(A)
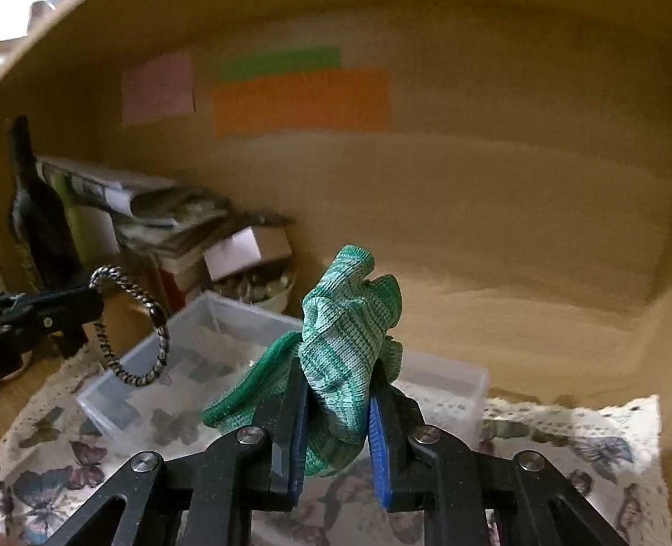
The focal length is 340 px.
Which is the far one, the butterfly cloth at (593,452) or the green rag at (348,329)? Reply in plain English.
Between the butterfly cloth at (593,452) and the green rag at (348,329), the one lying at greater depth is the butterfly cloth.
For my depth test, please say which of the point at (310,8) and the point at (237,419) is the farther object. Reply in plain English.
From the camera's viewpoint, the farther of the point at (310,8) and the point at (237,419) is the point at (310,8).
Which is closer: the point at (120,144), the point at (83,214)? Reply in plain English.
Of the point at (120,144) and the point at (83,214), the one in front from the camera's view is the point at (83,214).
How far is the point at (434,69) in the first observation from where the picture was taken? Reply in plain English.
The camera sees the point at (434,69) in the first observation at a depth of 26 centimetres.
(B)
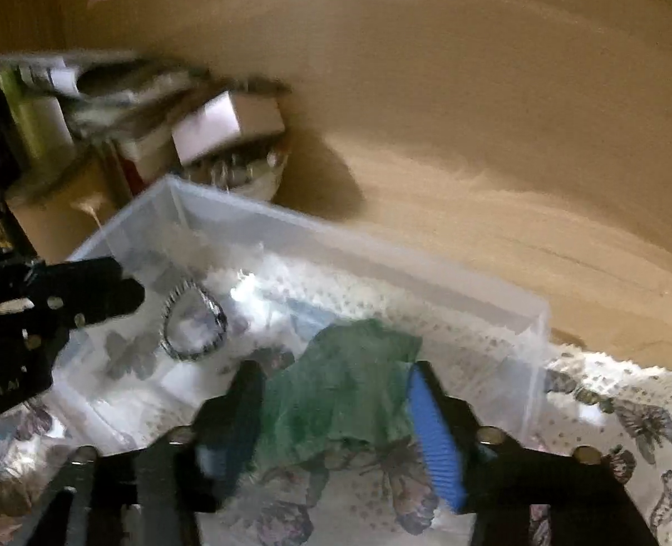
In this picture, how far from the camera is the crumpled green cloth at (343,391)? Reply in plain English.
In camera coordinates, the crumpled green cloth at (343,391) has a depth of 15 centimetres.
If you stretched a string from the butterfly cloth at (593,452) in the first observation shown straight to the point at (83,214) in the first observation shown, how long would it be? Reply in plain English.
The distance separating the butterfly cloth at (593,452) in the first observation shown and the point at (83,214) in the first observation shown is roughly 57 centimetres.
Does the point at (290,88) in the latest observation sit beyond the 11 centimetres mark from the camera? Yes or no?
yes
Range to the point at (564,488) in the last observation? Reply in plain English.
The distance from the camera to the point at (564,488) in the last observation is 6 centimetres.
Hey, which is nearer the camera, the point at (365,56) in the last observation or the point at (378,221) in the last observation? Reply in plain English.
For the point at (365,56) in the last observation versus the point at (378,221) in the last observation, closer to the camera is the point at (365,56) in the last observation.
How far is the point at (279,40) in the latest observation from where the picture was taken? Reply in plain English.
The estimated depth of the point at (279,40) in the latest observation from the camera is 24 centimetres.
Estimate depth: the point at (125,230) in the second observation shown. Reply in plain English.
The point at (125,230) in the second observation shown appears at a camera distance of 19 centimetres.
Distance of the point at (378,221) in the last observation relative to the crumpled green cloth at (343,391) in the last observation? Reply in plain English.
Taking depth into account, the crumpled green cloth at (343,391) in the last observation and the point at (378,221) in the last observation are 21 centimetres apart.
